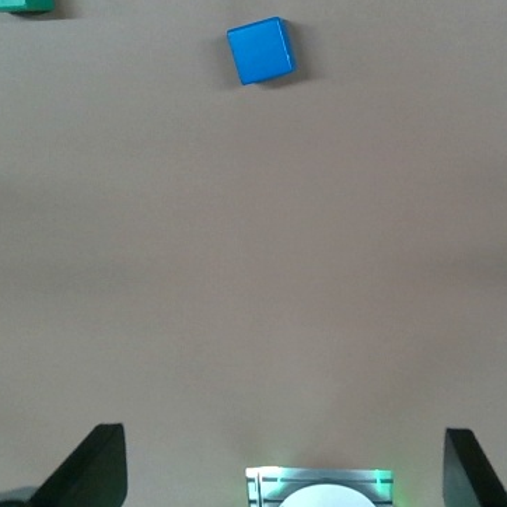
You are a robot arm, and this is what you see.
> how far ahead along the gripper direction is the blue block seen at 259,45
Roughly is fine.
35 cm
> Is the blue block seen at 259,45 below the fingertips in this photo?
Nope
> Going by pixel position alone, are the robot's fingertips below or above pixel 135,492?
Above
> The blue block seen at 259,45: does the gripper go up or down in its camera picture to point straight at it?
Up
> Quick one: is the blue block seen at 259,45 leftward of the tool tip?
Yep
